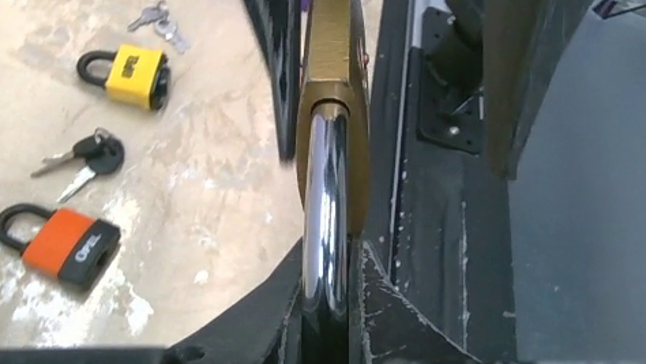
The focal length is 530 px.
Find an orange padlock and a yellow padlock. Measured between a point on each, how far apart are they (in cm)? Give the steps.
Orange padlock: pixel (57, 240), depth ≈ 33.6 cm
Yellow padlock: pixel (126, 77), depth ≈ 41.2 cm
Difference across the image ≈ 11.7 cm
Depth difference = 41.2 − 33.6 = 7.6 cm
Distance = √(difference across the image² + depth difference²) = √(11.7² + 7.6²) = 14.0 cm
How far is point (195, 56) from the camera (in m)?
0.481
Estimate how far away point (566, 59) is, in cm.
69.4
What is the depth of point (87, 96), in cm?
41.9
